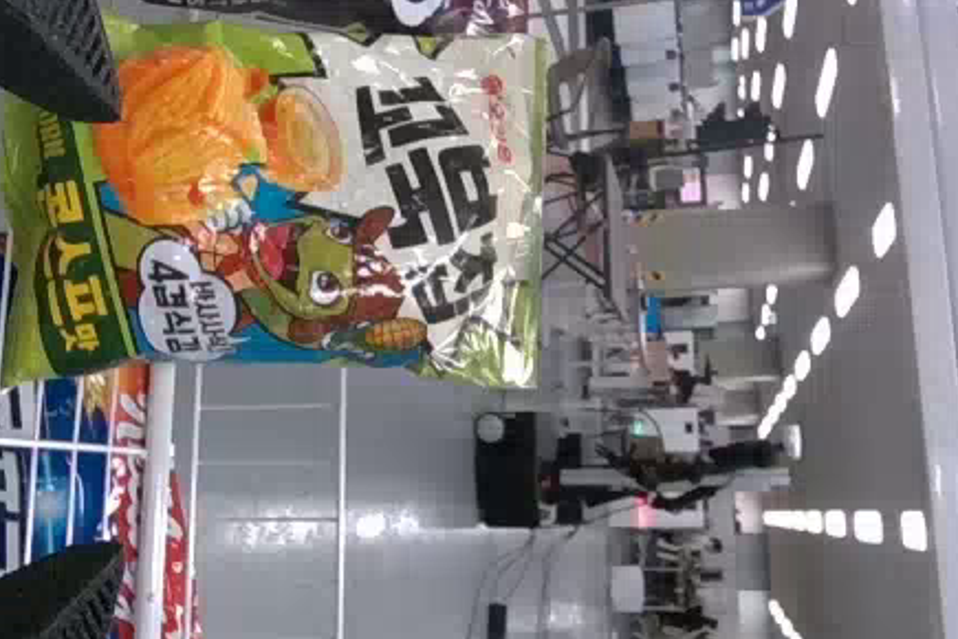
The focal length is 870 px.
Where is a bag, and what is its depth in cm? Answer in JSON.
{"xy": [294, 199], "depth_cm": 35.6}
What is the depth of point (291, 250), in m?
0.350
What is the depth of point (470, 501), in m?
3.844
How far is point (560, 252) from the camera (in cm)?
477.8
